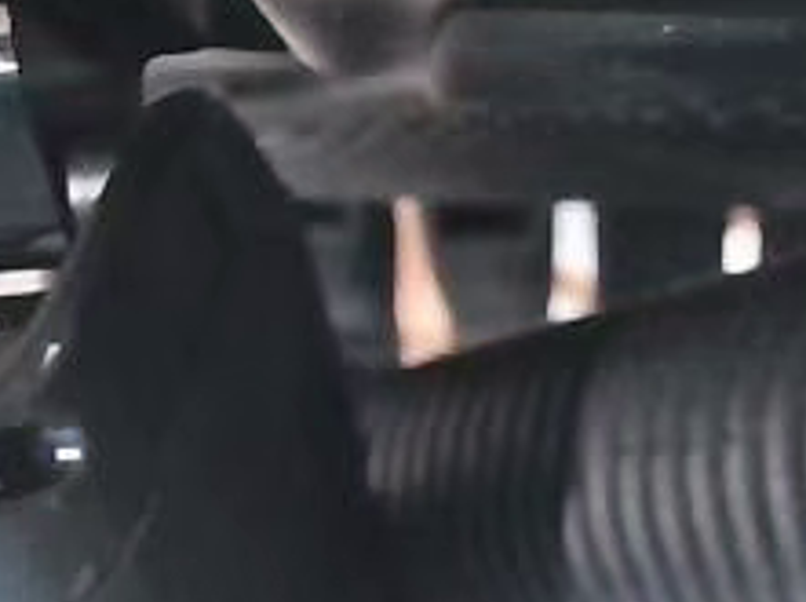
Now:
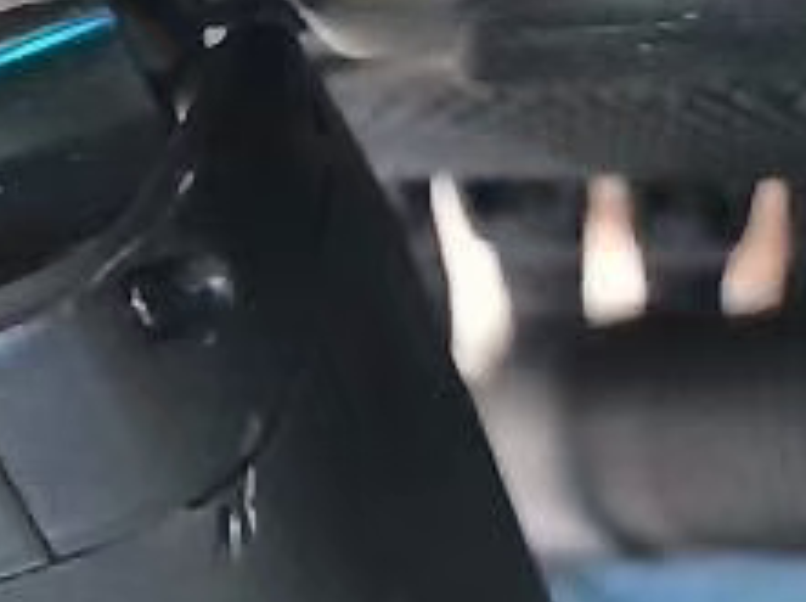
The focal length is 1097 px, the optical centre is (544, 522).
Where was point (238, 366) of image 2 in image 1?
on the gripper
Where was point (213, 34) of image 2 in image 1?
on the gripper
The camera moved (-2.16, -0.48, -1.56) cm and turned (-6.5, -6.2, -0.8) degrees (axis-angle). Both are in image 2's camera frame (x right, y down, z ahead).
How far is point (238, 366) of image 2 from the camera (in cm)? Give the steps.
In image 1: it moves with the camera, so can't triangulate
Depth by eye ~ 5.7 cm
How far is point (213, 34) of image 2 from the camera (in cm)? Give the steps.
In image 1: it moves with the camera, so can't triangulate
Depth by eye ~ 5.6 cm
